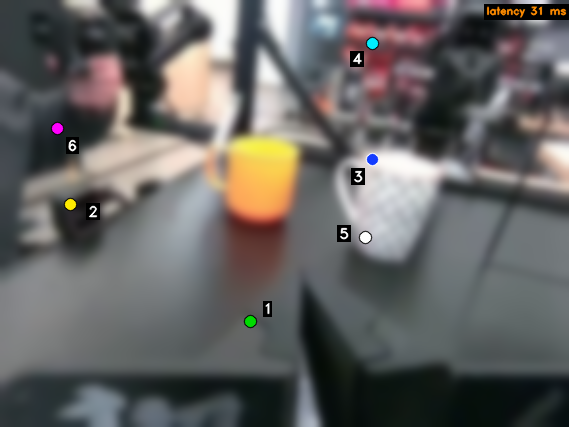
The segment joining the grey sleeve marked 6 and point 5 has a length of 49.3 cm.
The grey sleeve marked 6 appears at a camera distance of 57.6 cm.
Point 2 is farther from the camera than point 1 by 31.1 cm.
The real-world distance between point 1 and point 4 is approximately 243.2 cm.
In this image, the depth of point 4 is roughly 223.8 cm.
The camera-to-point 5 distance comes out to 44.9 cm.
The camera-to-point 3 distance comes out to 44.2 cm.
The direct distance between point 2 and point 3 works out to 33.3 cm.
